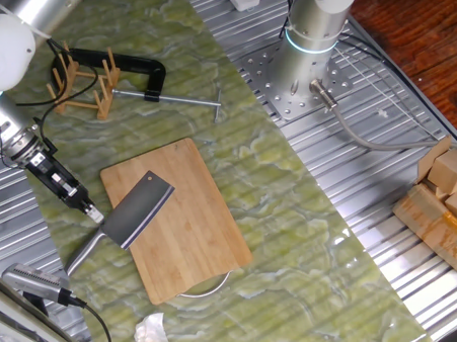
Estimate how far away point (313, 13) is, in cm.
98.3
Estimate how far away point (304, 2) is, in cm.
98.4
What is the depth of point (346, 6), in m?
0.969
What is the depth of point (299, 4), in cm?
100.3
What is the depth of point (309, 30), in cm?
102.5
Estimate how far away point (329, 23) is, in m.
1.001
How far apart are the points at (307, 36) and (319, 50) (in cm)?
5.2
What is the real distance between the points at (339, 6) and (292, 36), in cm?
14.1
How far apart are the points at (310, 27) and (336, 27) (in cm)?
6.0
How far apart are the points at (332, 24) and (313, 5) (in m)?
0.071
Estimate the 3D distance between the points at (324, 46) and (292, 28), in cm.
8.4
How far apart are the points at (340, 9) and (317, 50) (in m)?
0.122
